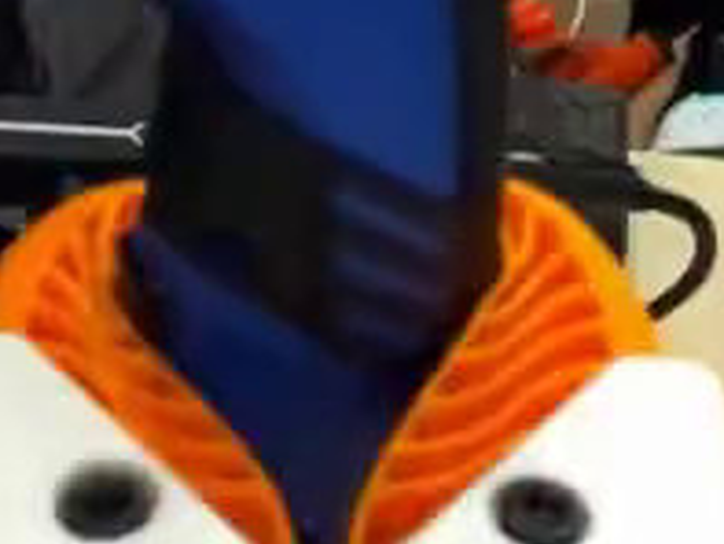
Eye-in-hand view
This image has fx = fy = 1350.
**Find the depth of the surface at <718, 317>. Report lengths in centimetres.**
The camera is 75 cm from the surface at <718, 317>.

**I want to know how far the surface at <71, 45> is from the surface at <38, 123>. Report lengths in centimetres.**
Best guess: 54 cm.

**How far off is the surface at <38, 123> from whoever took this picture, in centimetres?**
Approximately 27 cm.

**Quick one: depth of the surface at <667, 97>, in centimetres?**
Maybe 116 cm.

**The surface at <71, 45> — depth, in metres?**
About 0.78 m from the camera.

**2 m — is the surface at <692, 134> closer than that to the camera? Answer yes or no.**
yes

